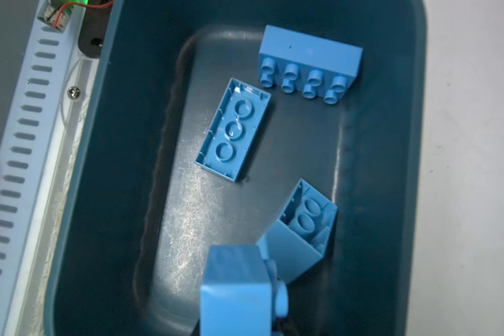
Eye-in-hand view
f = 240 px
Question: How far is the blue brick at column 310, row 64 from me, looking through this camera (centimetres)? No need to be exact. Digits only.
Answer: 16

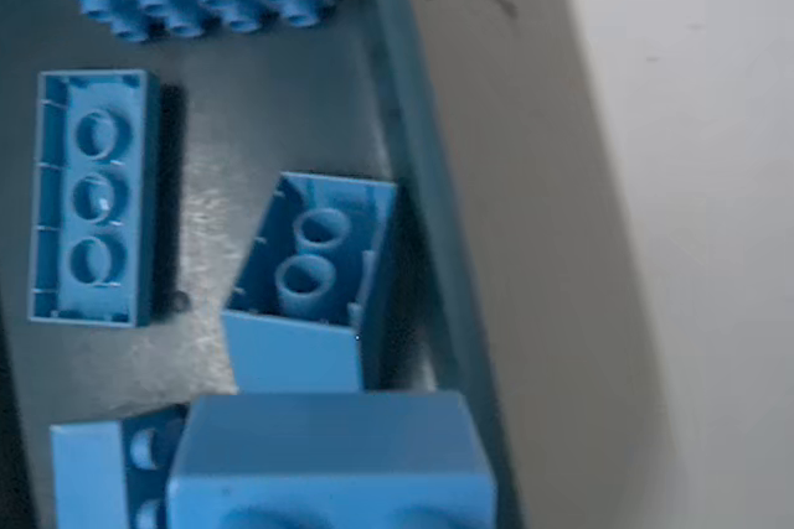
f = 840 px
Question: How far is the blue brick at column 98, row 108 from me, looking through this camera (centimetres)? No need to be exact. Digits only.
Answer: 23

